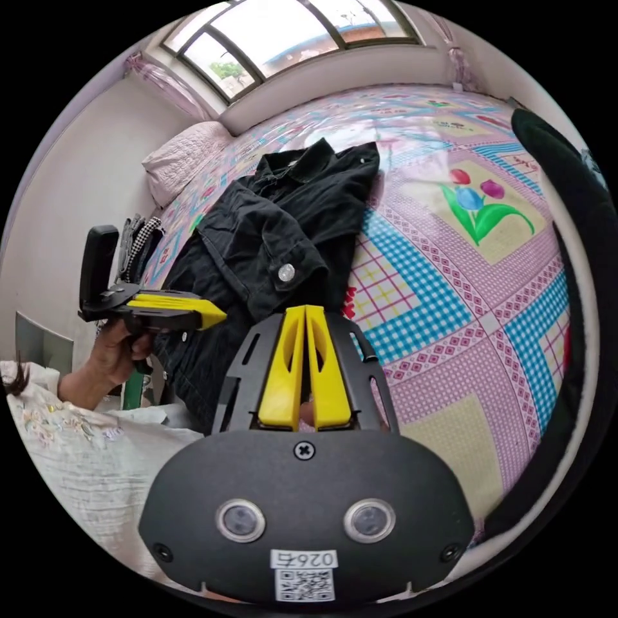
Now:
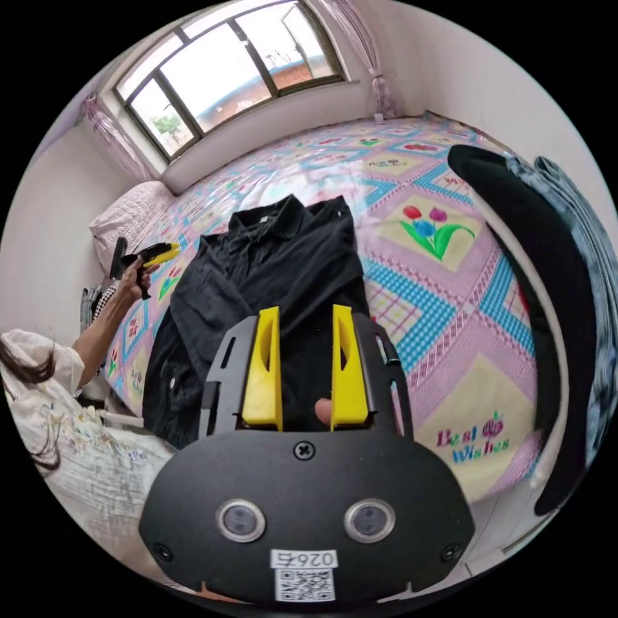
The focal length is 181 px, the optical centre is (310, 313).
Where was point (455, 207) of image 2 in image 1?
[518, 189]
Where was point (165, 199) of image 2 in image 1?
[223, 139]
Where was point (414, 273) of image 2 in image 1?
[432, 250]
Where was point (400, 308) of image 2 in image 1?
[391, 287]
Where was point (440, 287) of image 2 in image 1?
[460, 278]
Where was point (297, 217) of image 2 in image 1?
[321, 162]
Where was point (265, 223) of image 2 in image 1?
[293, 167]
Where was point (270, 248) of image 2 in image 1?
[284, 191]
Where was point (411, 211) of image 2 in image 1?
[459, 175]
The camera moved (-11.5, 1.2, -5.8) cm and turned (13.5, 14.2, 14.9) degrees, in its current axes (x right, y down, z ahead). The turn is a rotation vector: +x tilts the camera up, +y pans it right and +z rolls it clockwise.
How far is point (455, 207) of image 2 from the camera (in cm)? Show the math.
Match in image 1: (518, 189)
Lens distortion: too large to triangulate
Depth by eye: about 34.3 cm
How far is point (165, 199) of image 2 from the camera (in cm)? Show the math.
Match in image 1: (223, 139)
Lens distortion: too large to triangulate
Depth by eye: about 153.0 cm
